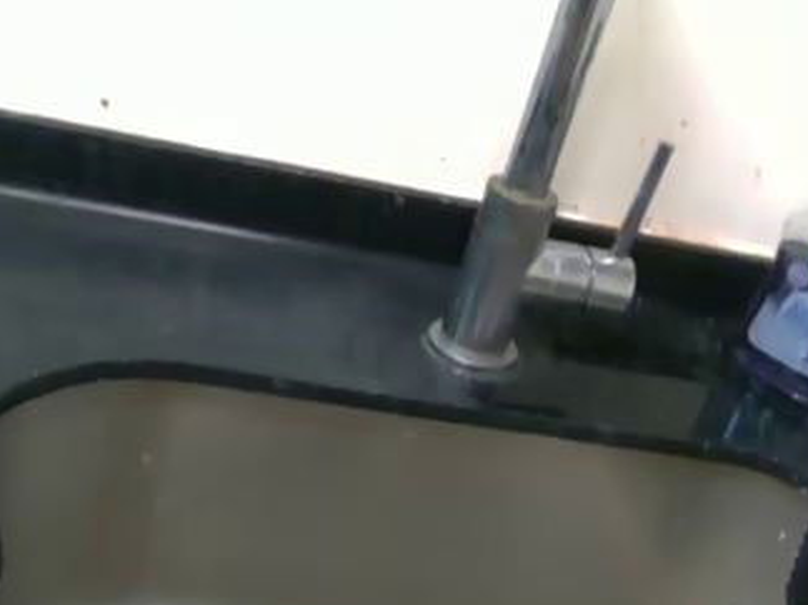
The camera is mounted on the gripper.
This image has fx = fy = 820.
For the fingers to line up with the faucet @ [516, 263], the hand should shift 3.9 centimeters to the right.
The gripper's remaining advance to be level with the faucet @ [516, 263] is 26.3 centimeters.
